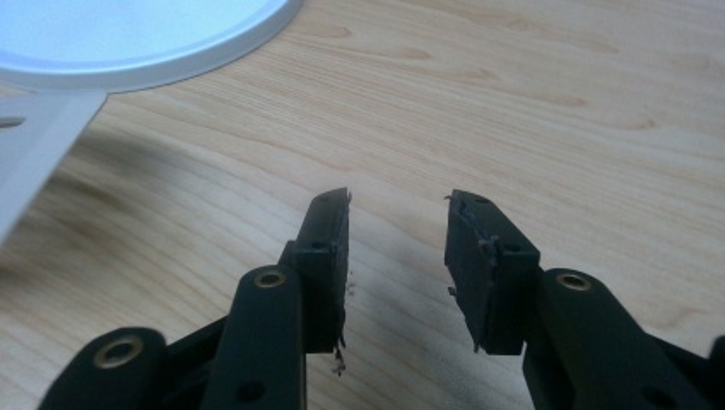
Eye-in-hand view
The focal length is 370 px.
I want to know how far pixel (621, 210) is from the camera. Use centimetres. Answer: 15.1 centimetres.
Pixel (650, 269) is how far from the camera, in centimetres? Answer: 13.6 centimetres.
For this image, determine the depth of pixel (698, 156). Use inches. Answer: 6.7 inches.
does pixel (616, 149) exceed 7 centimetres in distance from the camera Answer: Yep.
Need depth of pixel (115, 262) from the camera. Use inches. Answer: 5.2 inches.
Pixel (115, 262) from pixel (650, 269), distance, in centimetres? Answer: 19.5 centimetres.
